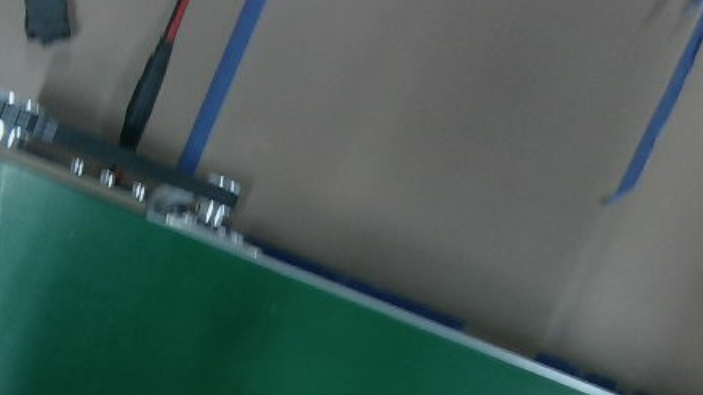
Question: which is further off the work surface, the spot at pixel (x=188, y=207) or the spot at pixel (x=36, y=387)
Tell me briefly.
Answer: The spot at pixel (x=36, y=387) is higher.

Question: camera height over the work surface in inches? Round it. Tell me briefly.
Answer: The camera is at 16 in.

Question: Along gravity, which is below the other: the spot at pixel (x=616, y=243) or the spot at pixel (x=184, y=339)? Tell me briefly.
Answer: It's the spot at pixel (x=616, y=243).

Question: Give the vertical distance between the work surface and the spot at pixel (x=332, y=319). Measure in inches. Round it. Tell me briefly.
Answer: It's 3 in up.

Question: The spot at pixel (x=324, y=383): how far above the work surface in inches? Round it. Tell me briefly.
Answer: Its height is 3 in.

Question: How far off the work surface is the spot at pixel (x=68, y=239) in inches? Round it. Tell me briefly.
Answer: Its height is 3 in.

